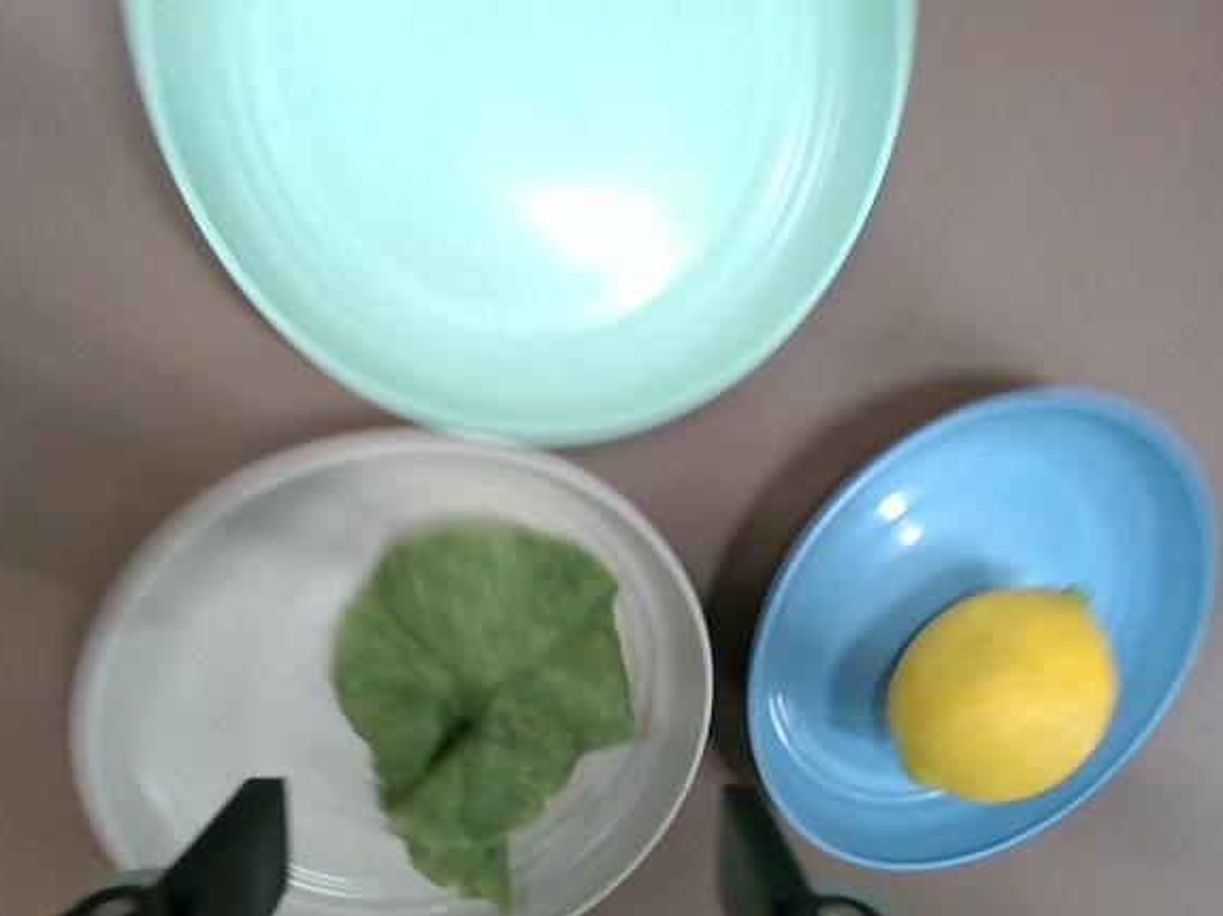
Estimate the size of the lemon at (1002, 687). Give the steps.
True span ≈ 7.6 cm
Edge pixels: (1002, 591), (1002, 802)
Apparent span = 802 - 591 = 211 px
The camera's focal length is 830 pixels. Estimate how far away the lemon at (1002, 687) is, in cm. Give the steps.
Distance from the camera = focal length * true span / apparent span = 830 * 7.6 / 211 = 29.9 cm
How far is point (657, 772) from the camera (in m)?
0.299
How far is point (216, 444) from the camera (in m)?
0.245
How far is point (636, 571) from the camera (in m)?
0.272
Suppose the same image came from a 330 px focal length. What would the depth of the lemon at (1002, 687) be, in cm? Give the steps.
Distance from the camera = focal length * true span / apparent span = 330 * 7.6 / 211 = 11.9 cm
